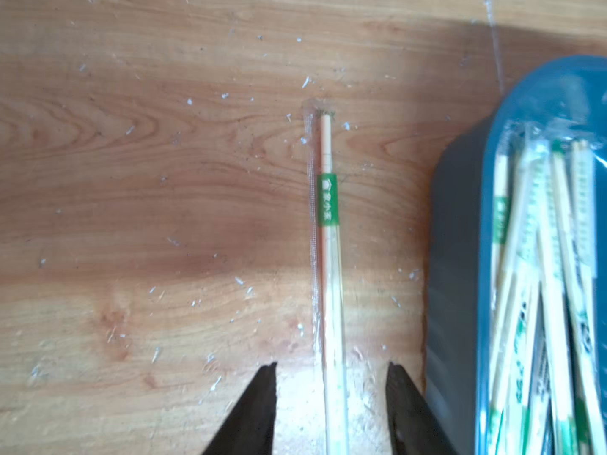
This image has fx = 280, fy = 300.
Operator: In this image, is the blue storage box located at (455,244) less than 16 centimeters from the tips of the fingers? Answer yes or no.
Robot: yes
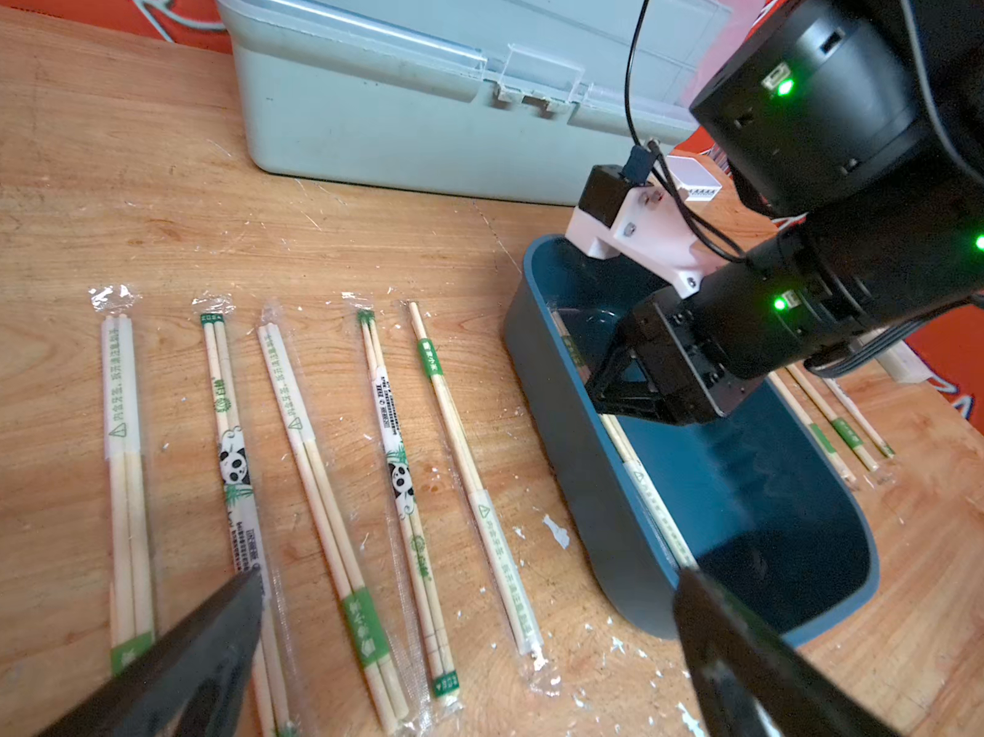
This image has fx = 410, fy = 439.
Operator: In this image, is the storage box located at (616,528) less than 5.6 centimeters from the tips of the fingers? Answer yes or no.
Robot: no
